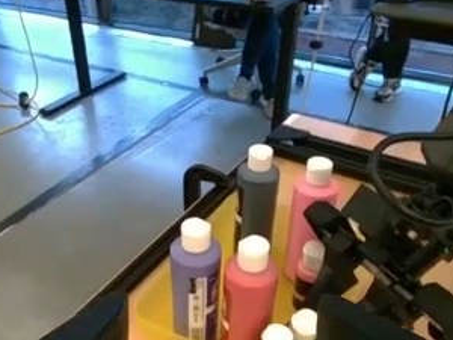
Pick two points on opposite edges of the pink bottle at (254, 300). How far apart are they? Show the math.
True span ≈ 4.6 cm
Endpoints: (224, 296), (273, 303)
Span in the image = √((273 − 224)² + (303 − 296)²) = 49 px
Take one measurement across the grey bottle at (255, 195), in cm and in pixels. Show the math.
True span ≈ 4.4 cm
Endpoints: (238, 195), (275, 197)
Span in the image = √((275 − 238)² + (197 − 195)²) = 37 px
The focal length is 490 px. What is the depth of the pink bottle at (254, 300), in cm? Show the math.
Depth = focal length × true span / span in the image = 490 × 4.6 / 49 = 46.0 cm
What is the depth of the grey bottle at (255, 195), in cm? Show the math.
Depth = focal length × true span / span in the image = 490 × 4.4 / 37 = 58.3 cm
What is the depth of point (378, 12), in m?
1.102
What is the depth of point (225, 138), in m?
2.731
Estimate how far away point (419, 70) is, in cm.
327.8
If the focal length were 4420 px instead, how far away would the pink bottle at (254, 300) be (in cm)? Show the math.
Depth = focal length × true span / span in the image = 4420 × 4.6 / 49 = 414.9 cm
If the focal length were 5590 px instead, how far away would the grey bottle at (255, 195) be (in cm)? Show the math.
Depth = focal length × true span / span in the image = 5590 × 4.4 / 37 = 664.8 cm
